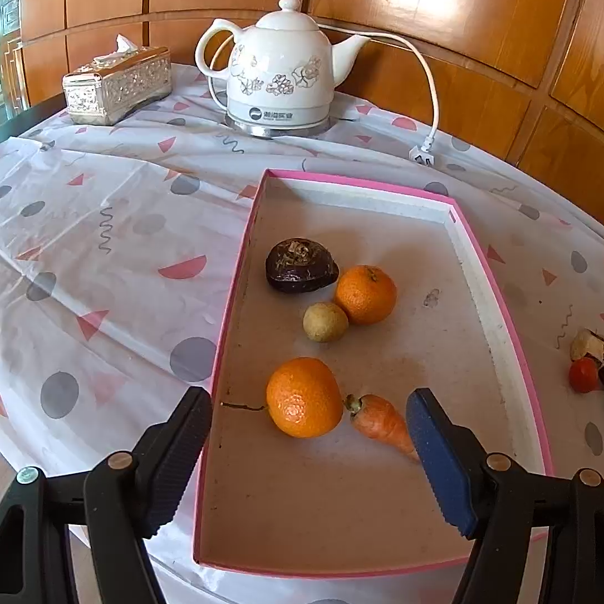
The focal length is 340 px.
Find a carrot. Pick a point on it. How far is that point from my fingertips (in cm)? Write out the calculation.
Where the fingertips would meet: at (307, 390), depth ~ 13.1 cm
Carrot: at (378, 422), depth ~ 16.5 cm
Ahead = object depth - fingertip depth = 16.5 - 13.1 = 3.4 cm
Right of the fingertips ~ 3.6 cm
Down from the fingertips ~ 2.7 cm
Distance = sqrt(ahead**2 + right**2 + down**2) = sqrt(3.4**2 + 3.6**2 + 2.7**2) = 5.6 cm
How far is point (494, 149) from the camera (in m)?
0.44
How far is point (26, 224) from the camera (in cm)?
25.6
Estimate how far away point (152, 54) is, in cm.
41.4
